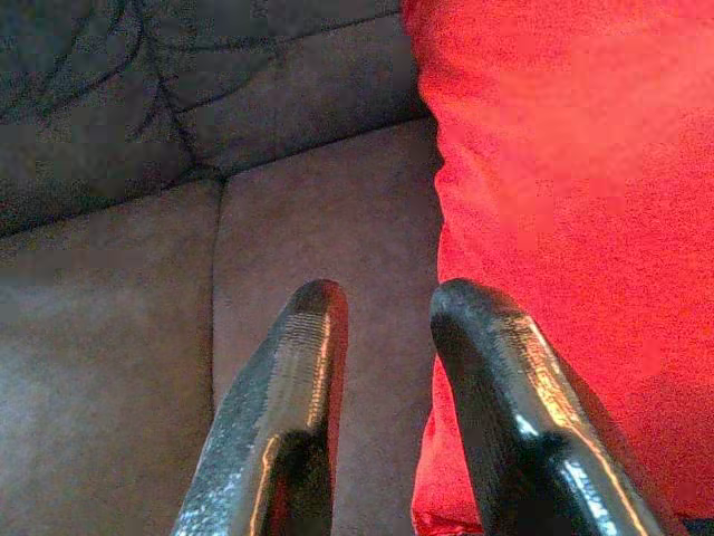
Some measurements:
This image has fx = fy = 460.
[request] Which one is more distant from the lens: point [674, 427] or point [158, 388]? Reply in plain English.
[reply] Point [158, 388] is the more distant one.
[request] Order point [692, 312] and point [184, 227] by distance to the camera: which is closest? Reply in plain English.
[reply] Point [692, 312].
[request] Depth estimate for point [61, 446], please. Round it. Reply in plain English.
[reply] I'd say 31 cm.
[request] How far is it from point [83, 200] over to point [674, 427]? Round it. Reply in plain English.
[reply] About 59 cm.
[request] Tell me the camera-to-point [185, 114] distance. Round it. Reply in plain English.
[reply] 52 cm from the camera.
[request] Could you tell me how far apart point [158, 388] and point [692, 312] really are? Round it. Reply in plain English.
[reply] Straight line: 35 cm.
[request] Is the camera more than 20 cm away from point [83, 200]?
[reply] yep
